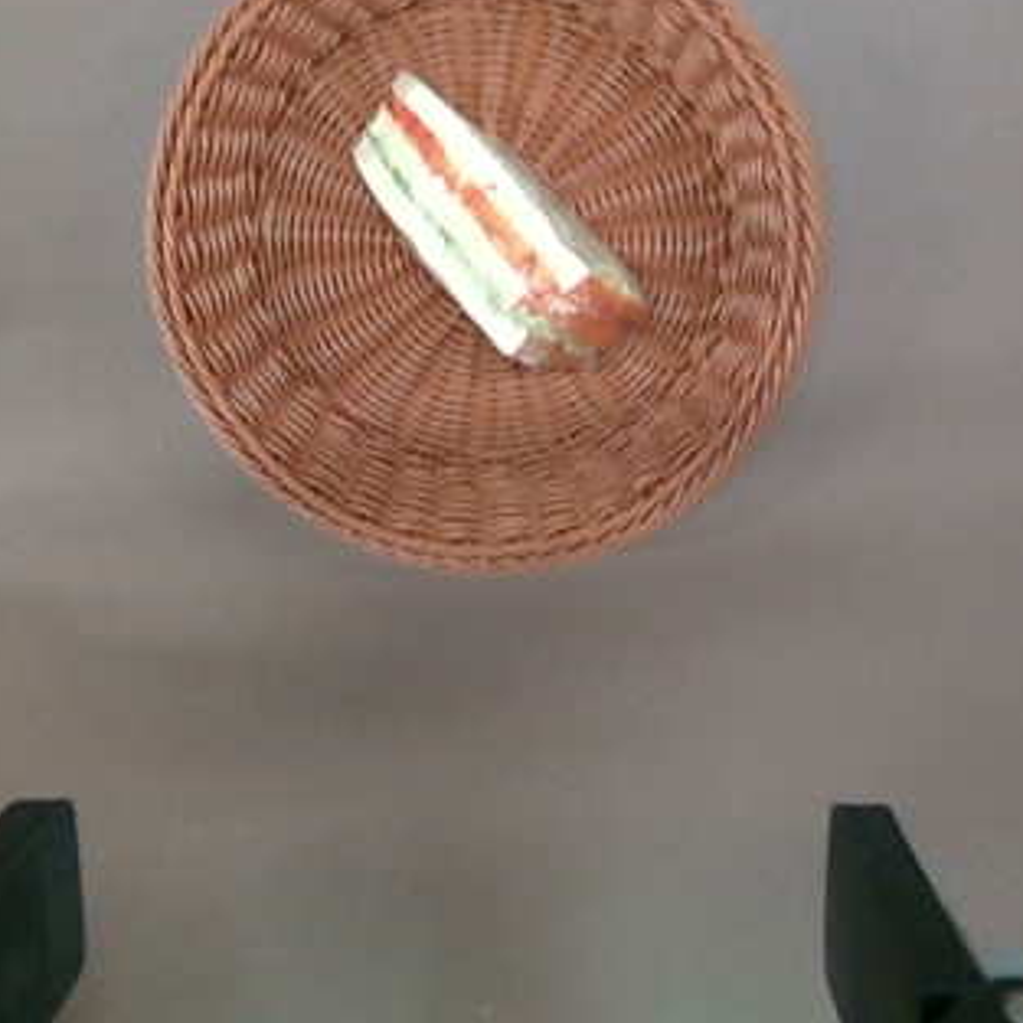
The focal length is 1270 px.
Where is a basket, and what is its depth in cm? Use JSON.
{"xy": [253, 400], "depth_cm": 58.2}
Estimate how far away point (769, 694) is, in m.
0.65
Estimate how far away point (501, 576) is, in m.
0.64
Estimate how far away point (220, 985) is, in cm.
69.4
